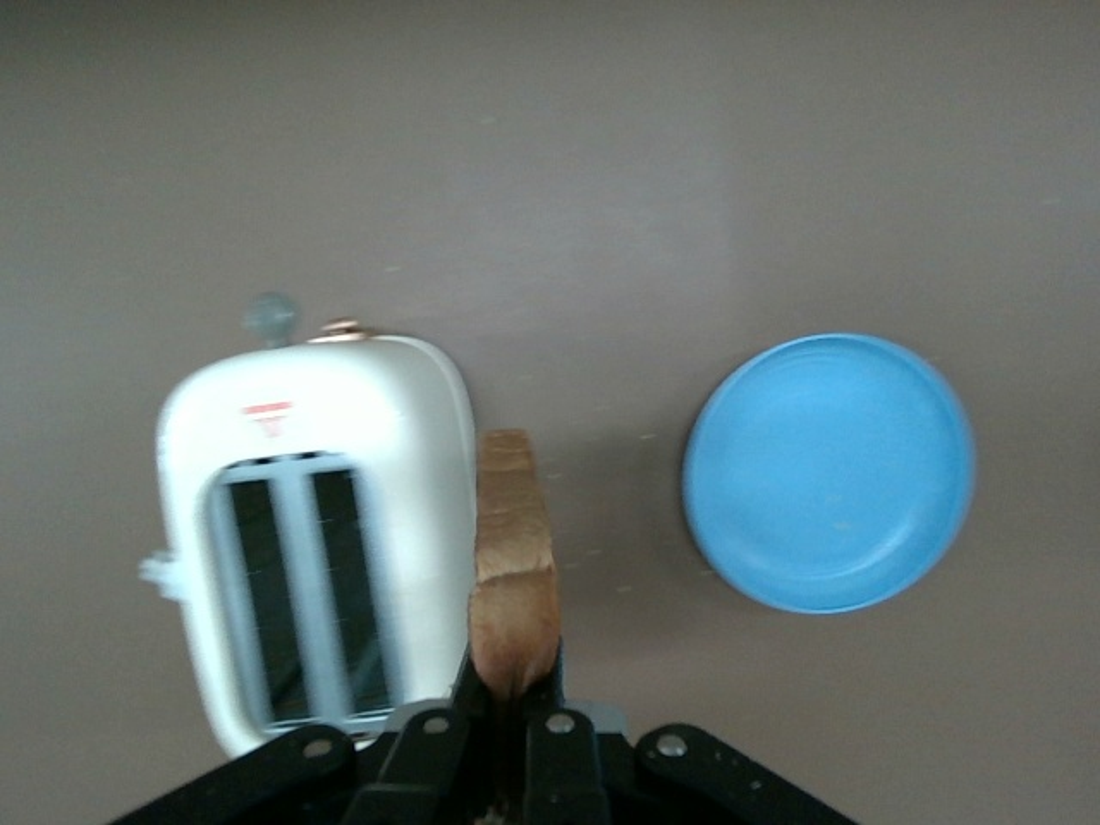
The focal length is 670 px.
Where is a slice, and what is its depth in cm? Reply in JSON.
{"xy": [513, 574], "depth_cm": 14.7}
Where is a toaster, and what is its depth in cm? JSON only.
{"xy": [308, 561], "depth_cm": 33.0}
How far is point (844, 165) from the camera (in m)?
0.460
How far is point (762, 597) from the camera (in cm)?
47.6
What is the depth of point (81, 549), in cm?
49.0
